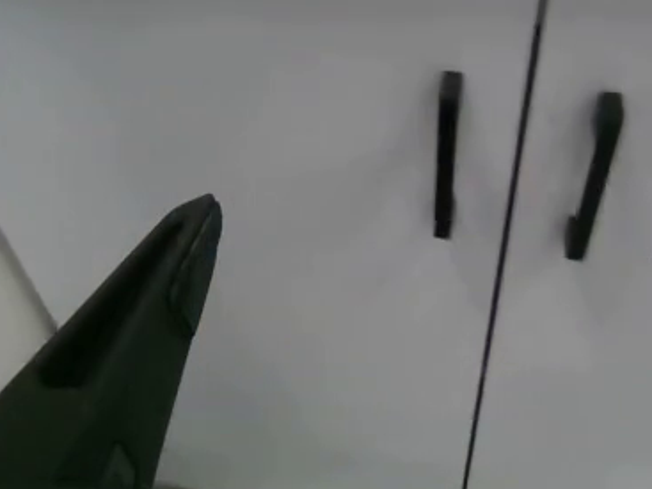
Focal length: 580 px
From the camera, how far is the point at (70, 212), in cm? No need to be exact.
45 cm
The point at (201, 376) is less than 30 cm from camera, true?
no
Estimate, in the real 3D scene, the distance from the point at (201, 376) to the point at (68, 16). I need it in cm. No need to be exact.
33 cm
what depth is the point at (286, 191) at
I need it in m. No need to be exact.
0.38 m
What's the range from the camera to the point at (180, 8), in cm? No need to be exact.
31 cm
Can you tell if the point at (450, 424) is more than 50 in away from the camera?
no
